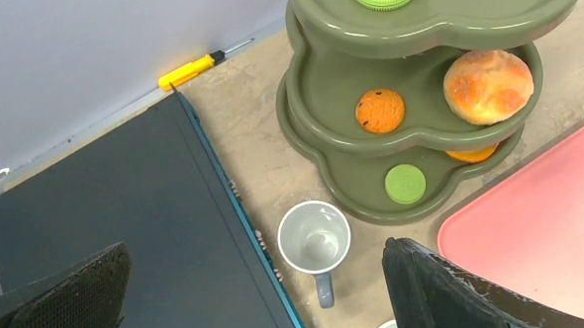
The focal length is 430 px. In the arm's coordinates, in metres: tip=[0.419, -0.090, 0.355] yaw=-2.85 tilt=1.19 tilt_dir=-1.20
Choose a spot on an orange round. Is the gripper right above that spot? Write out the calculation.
Orange round: pixel (379, 109)
Going straight down, the gripper lands at: (332, 302)
Error right in the image: about 0.053 m
Error up in the image: about 0.153 m
Image right, in the arm's axes = (cos(yaw), sin(yaw)) = (cos(-2.85), sin(-2.85)) = (-0.958, -0.287)
Image up, in the arm's axes = (-sin(yaw), cos(yaw)) = (0.287, -0.958)
Move = error right * image right + error up * image up = 0.053 * (-0.958, -0.287) + 0.153 * (0.287, -0.958) = (-0.007, -0.162) m
Goal = tip + move = (0.419, -0.090) + (-0.007, -0.162) = (0.412, -0.252) m
Distance to move = sqrt((-0.007)^2 + (-0.162)^2) = 0.162 m
Lined up (within 0.02 m)? 0.162 >= 0.02, so no
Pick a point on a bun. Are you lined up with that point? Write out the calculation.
Bun: pixel (487, 84)
Going straight down, the gripper lands at: (332, 302)
Error right in the image: about 0.136 m
Error up in the image: about 0.153 m
Image right, in the arm's axes = (cos(yaw), sin(yaw)) = (cos(-2.85), sin(-2.85)) = (-0.958, -0.287)
Image up, in the arm's axes = (-sin(yaw), cos(yaw)) = (0.287, -0.958)
Move = error right * image right + error up * image up = 0.136 * (-0.958, -0.287) + 0.153 * (0.287, -0.958) = (-0.086, -0.186) m
Goal = tip + move = (0.419, -0.090) + (-0.086, -0.186) = (0.333, -0.276) m
Distance to move = sqrt((-0.086)^2 + (-0.186)^2) = 0.205 m
Lined up (within 0.02 m)? 0.205 >= 0.02, so no
